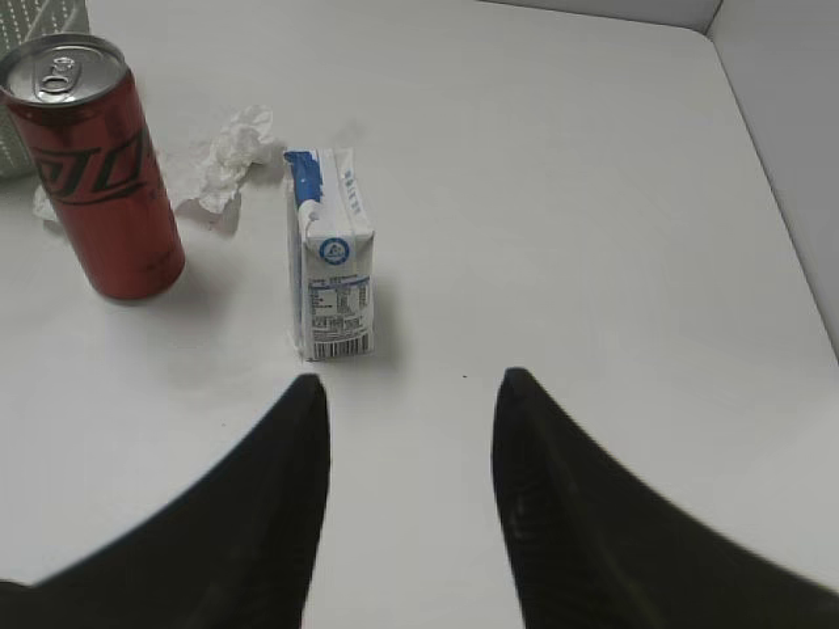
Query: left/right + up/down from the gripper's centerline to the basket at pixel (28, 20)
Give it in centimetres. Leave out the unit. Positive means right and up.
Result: (-24.9, 5.9)
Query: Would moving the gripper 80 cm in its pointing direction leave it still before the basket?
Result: No
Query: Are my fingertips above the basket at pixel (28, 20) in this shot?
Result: No
